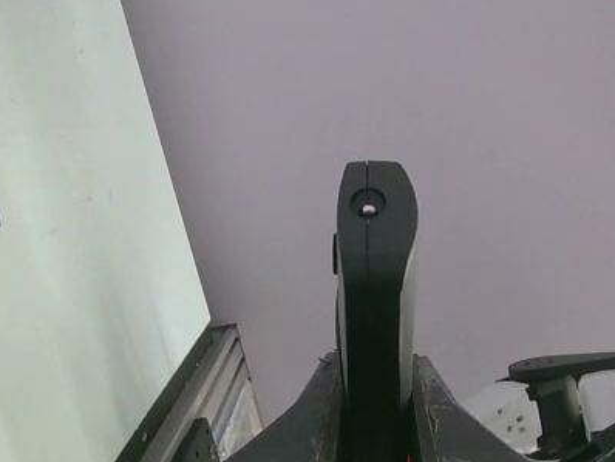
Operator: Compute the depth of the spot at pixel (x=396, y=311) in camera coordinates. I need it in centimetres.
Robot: 9.7 centimetres
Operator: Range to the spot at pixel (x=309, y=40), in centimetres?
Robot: 70.5 centimetres
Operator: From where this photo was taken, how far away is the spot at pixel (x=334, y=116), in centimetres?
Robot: 72.1 centimetres
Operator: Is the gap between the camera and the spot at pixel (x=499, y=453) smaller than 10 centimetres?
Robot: yes
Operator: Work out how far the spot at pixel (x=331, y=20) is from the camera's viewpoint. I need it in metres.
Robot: 0.698 metres
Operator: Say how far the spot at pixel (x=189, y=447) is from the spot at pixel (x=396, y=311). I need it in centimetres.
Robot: 49.4 centimetres
